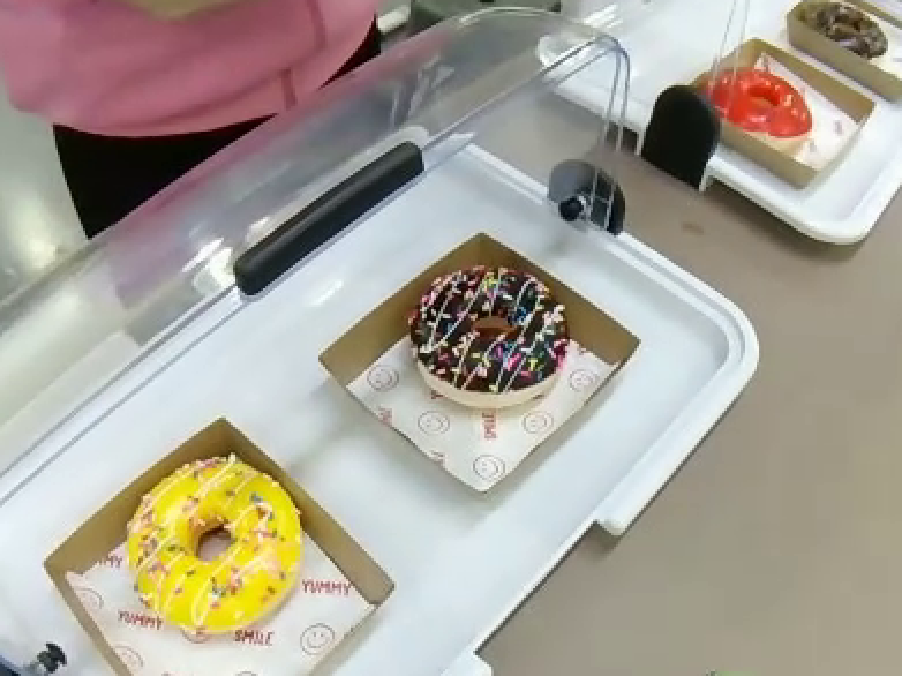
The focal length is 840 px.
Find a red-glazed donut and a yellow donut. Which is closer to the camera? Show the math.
Red-glazed donut: pixel (757, 100), depth ≈ 60.1 cm
Yellow donut: pixel (208, 596), depth ≈ 39.8 cm
Depths: 39.8 < 60.1
Closer: yellow donut
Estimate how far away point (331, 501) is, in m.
0.457
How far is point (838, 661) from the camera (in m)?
0.426
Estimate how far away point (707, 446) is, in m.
0.490
